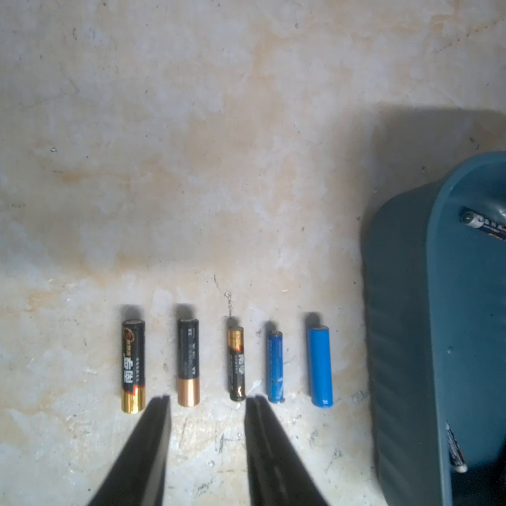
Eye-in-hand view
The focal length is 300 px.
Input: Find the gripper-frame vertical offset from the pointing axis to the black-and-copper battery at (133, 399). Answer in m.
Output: Move 0.066m down.
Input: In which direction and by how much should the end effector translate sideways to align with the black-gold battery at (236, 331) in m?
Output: I'd say 0.012m to the right.
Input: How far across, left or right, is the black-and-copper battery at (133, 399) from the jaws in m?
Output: 0.048m to the left.
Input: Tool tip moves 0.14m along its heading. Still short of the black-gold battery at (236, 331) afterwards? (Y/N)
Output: N
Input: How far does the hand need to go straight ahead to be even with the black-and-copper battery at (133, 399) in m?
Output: 0.053m or so.
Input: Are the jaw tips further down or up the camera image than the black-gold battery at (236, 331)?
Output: In the camera image, the jaw tips appear further down.
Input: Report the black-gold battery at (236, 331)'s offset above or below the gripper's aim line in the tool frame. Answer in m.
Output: It's 0.044m down.
